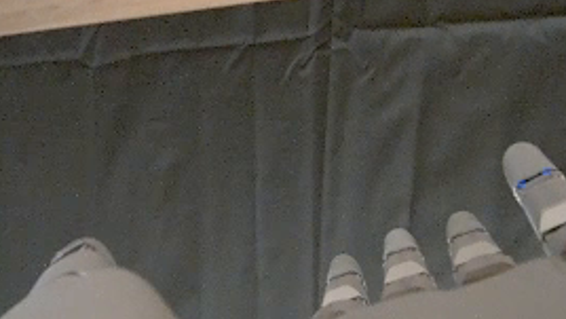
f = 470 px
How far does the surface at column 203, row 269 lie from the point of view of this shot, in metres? 0.632 m.
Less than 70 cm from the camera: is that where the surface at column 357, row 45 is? Yes.
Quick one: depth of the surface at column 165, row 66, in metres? 0.660 m.
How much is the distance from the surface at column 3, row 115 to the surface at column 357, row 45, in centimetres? 64.0 cm.
